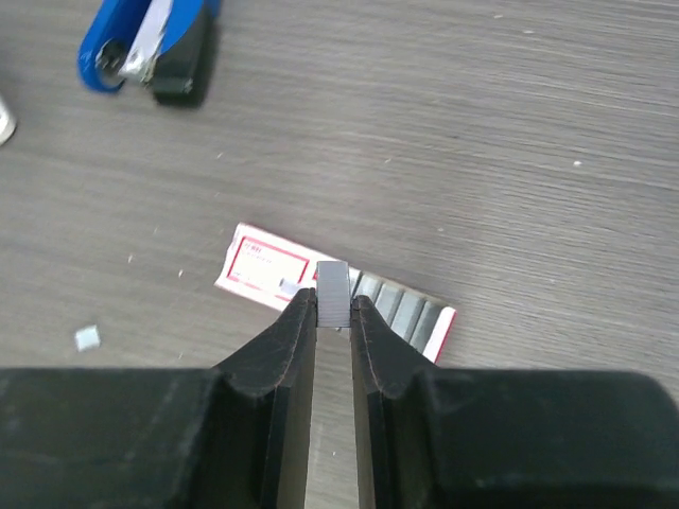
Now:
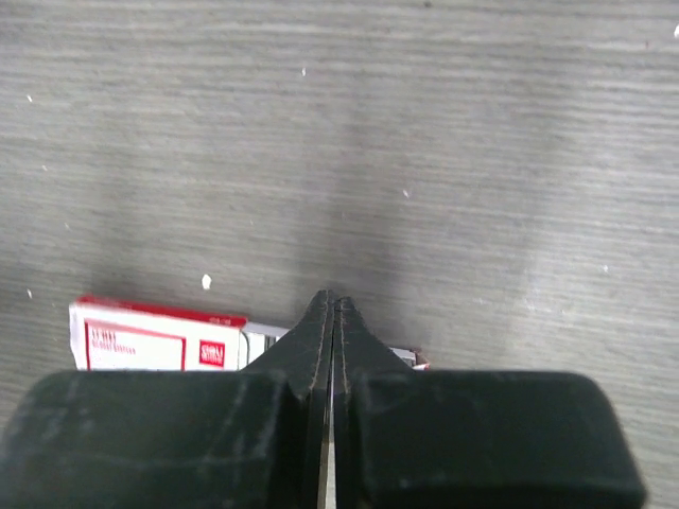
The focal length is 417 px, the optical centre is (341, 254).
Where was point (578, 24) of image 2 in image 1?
[530, 155]
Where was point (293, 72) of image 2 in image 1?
[382, 160]
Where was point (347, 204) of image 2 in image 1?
[406, 233]
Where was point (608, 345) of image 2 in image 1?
[557, 328]
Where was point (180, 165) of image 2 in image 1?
[307, 202]
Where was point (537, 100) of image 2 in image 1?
[511, 188]
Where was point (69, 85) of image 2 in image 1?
[246, 151]
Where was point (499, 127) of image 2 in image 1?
[492, 199]
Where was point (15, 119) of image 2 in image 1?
[206, 165]
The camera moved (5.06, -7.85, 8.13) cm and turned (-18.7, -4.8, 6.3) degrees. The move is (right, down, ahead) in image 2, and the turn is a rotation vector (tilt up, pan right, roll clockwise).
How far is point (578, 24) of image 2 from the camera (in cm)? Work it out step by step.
Same point in image 1: (530, 155)
Lens distortion: small
With the camera's turn undone = (530, 155) rotated by (18.7, 4.8, -6.3) degrees = (586, -45)
Parallax in y = -45 - 24 = -69 px
Pixels from centre = -45 - 254 = -299 px
Depth = (focal length * move down - pixels from centre * move ahead) / parallax = (417 * (-7.85) - (-299) * 8.13) / (-69) = (-3273.45 - (-2430.87)) / (-69) = -842.58 / (-69) = 12.2 cm
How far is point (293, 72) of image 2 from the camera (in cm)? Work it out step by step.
Same point in image 1: (382, 160)
Lens distortion: small
With the camera's turn undone = (382, 160) rotated by (18.7, 4.8, -6.3) degrees = (406, -10)
Parallax in x = 406 - 293 = 113 px
Pixels from centre = 406 - 341 = 65 px
Depth = (focal length * move right - pixels from centre * move ahead) / parallax = (417 * 5.06 - 65 * 8.13) / 113 = (2110.02 - 528.45) / 113 = 1581.57 / 113 = 14.0 cm
